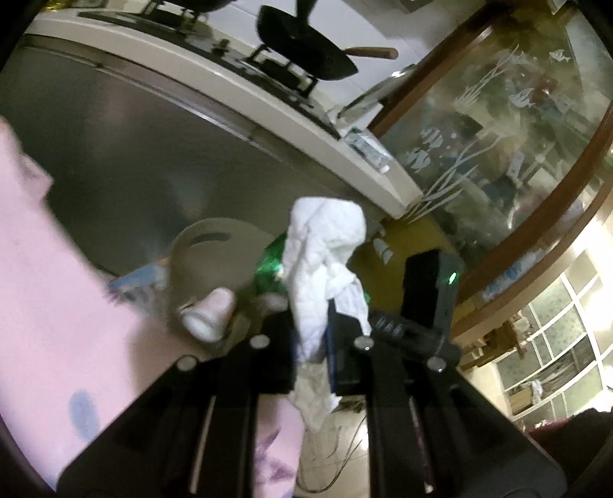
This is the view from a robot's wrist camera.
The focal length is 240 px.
Input: Am I right that the point at column 455, row 310 is closer to the camera than the point at column 146, row 325, or not? Reply YES or NO.
Output: NO.
Input: Find the real distance, not the image one, between the point at column 470, row 245 and the point at column 455, row 310. (Unit: m)
Output: 0.15 meters.
Input: In this picture, how far from the camera is the point at column 498, row 280 (m)?
Output: 0.34 meters.
Input: Quick sanity check: the point at column 470, row 245 more than 1 meter out from the camera? Reply YES or NO.
Output: NO.
Input: From the camera, how far is the point at column 143, row 108 (m)?
Output: 0.29 meters.
Input: Could you estimate how far the point at column 252, row 186 is from the camera (m)?
Output: 0.45 meters.
Input: Find the depth of the point at column 487, row 303. (Unit: m)
Output: 0.34 meters.
